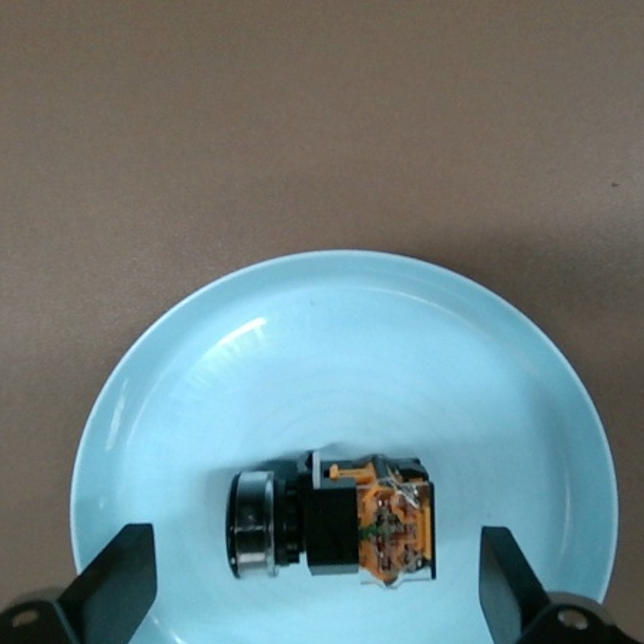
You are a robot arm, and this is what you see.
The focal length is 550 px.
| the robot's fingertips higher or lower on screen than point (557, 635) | higher |
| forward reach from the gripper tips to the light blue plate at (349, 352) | 3.5 cm |
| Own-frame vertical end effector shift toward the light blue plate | up |
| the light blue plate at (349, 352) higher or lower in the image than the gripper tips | higher |
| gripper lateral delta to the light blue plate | right 0.9 cm |
